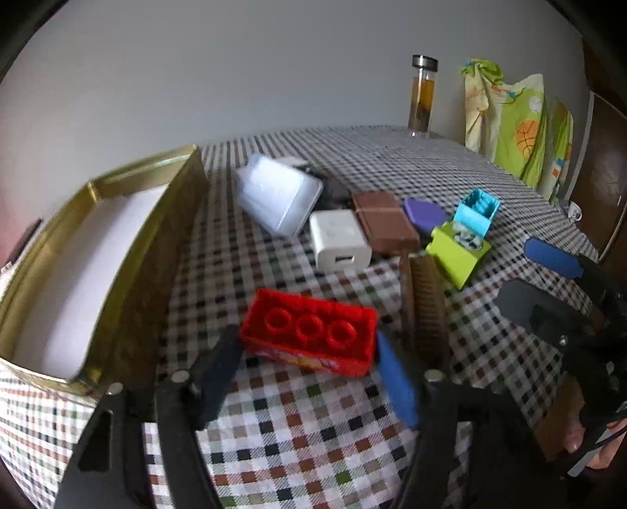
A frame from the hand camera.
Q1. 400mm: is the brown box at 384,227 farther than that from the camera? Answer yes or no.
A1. no

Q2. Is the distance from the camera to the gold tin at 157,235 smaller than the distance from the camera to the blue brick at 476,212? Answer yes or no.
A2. yes

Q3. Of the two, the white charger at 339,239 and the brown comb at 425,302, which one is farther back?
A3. That would be the white charger.

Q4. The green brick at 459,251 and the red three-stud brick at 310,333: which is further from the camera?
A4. Looks like the green brick.

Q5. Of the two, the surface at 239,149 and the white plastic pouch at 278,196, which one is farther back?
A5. The surface at 239,149, it's more distant.

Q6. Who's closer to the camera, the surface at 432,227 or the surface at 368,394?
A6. Looks like the surface at 368,394.

